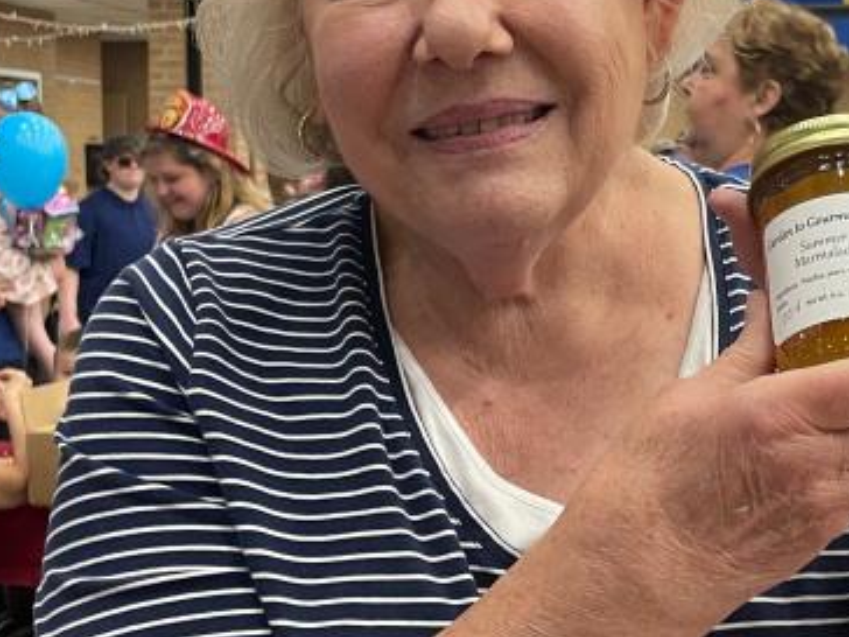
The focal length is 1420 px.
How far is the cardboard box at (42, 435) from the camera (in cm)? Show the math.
Opposite edges: (40, 384), (35, 507)
Physical span ≈ 27.2 cm
Span in the image = √((40 - 35)² + (507 - 384)²) = 123 px
Depth = focal length × physical span / span in the image = 1420 × 27.2 / 123 = 314.0 cm
